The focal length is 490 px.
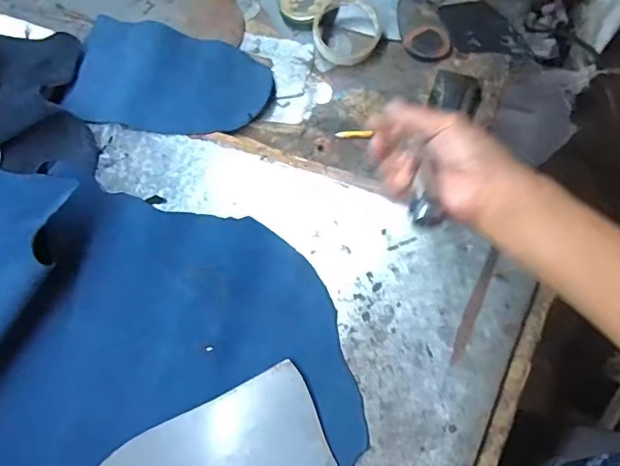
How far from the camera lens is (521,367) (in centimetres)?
50.1

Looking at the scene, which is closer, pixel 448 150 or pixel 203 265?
pixel 448 150

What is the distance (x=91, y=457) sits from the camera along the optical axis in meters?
0.551

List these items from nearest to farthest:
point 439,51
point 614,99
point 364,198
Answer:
point 364,198 < point 439,51 < point 614,99

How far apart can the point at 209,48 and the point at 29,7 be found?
30.2 cm

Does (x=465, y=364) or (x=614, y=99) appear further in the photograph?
(x=614, y=99)

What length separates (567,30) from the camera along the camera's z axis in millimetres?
884

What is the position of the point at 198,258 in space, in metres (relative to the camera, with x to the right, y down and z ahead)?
(-0.133, 0.030, 0.585)

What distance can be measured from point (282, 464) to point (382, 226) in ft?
0.901

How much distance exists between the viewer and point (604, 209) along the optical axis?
1526 millimetres

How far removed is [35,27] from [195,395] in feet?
1.830

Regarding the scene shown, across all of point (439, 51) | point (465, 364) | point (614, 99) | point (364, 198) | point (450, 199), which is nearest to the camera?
point (450, 199)

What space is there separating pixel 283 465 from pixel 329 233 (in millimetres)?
252

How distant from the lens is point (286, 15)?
0.673 metres

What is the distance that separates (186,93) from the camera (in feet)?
2.201

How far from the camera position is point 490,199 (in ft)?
1.272

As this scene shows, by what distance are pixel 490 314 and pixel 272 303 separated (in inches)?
9.09

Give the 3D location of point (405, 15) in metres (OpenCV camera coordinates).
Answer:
(0.125, -0.285, 0.661)

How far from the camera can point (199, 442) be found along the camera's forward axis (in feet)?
1.711

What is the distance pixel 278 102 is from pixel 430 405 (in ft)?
1.356

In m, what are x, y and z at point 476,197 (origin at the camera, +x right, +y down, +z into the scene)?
(0.129, -0.028, 0.392)

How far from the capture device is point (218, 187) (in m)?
0.607

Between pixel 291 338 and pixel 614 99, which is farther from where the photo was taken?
pixel 614 99
